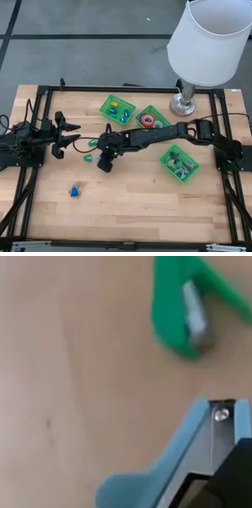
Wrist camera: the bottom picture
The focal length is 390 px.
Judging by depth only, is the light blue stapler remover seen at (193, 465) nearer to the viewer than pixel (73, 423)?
Yes

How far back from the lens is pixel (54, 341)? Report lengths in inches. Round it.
7in

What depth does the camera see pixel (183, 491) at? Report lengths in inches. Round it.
4in

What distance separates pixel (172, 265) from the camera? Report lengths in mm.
134mm

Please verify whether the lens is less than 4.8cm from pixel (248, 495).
No

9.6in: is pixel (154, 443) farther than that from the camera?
No

